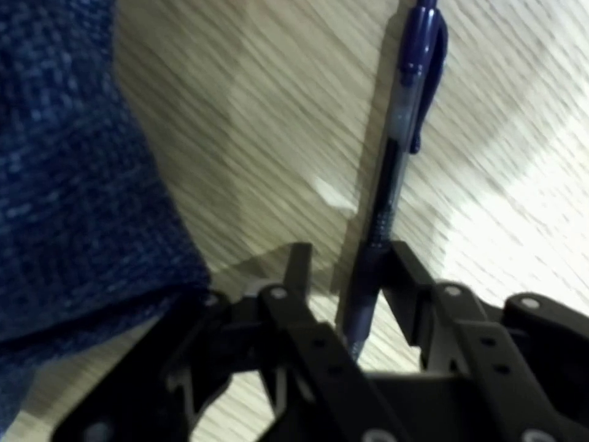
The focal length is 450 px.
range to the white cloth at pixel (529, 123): Not in frame
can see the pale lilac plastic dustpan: 0
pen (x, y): (388, 180)
